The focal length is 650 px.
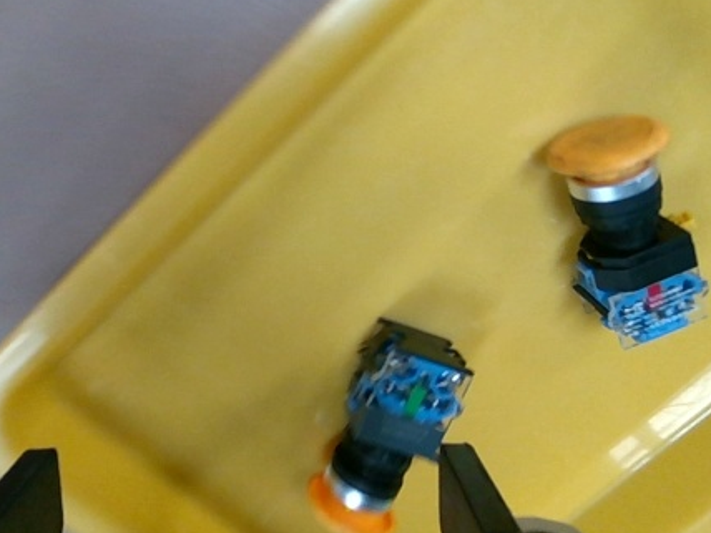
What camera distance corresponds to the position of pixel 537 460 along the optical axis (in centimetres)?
29.5

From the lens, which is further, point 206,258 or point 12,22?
point 206,258

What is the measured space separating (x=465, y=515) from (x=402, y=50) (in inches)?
6.00

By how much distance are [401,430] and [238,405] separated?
0.068 meters

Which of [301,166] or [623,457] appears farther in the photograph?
[623,457]

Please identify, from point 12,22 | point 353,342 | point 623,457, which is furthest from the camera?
point 623,457

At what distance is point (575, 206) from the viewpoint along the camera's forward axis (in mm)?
236

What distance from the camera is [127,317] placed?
243mm

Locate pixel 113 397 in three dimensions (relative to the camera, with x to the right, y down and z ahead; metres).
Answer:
(-0.097, 0.053, 0.254)

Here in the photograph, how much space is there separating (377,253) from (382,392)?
0.052 m

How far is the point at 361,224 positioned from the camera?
0.243 m

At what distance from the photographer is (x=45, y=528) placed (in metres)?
0.137

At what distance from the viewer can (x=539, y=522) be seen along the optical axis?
0.296 metres

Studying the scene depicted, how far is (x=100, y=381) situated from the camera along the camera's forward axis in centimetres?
25.1

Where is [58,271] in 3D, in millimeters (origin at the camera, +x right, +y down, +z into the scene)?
(-111, 2, 231)

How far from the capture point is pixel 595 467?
0.301 meters

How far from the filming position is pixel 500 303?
0.866 feet

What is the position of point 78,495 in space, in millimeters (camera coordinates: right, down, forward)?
(-106, 87, 241)

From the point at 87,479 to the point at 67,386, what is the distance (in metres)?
0.037

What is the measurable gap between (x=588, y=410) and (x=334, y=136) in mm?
163

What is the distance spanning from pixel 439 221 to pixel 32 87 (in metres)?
0.153

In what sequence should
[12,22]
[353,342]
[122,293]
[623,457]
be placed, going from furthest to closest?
[623,457], [353,342], [122,293], [12,22]

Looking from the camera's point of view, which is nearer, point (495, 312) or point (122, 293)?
point (122, 293)
